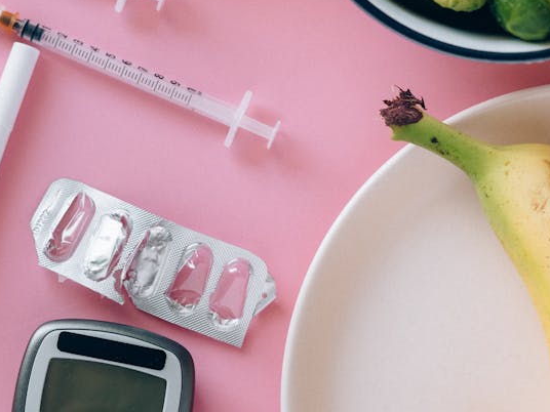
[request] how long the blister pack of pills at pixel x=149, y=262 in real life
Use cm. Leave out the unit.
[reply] 8.0
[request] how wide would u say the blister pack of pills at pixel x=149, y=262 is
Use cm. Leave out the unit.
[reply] 2.9
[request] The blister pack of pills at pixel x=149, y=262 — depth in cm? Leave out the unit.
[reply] 47.2
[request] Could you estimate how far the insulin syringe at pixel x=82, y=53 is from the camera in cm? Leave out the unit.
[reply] 47.3
